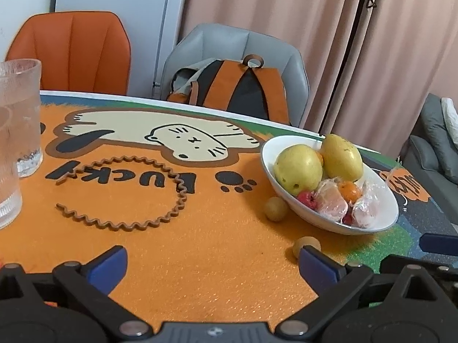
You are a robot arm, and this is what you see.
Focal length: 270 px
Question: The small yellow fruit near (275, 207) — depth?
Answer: ~11.3 in

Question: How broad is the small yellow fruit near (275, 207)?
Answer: ~1.0 in

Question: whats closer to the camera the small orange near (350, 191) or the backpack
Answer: The small orange

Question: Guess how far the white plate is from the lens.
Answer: ~12.2 in

